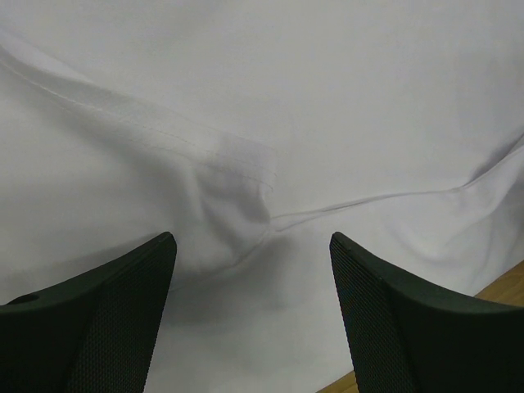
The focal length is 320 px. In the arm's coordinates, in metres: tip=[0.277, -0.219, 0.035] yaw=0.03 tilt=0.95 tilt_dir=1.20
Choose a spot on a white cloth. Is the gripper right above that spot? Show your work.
White cloth: at (150, 116)
Where the gripper would land: (232, 235)
Gap right in the image ≈ -0.040 m
Gap up in the image ≈ 0.057 m
Image right, in the arm's axes = (cos(yaw), sin(yaw)) = (cos(0.03), sin(0.03)) = (1.000, 0.030)
Image up, in the arm's axes = (-sin(yaw), cos(yaw)) = (-0.030, 1.000)
Move = gap right × image right + gap up × image up = -0.040 × (1.000, 0.030) + 0.057 × (-0.030, 1.000) = (-0.042, 0.056) m
New position = tip + move = (0.277, -0.219) + (-0.042, 0.056) = (0.235, -0.163) m
Length of the move = √((-0.042)² + 0.056²) = 0.070 m
Lined up (within 0.02 m)? 0.070 ≥ 0.02, so no
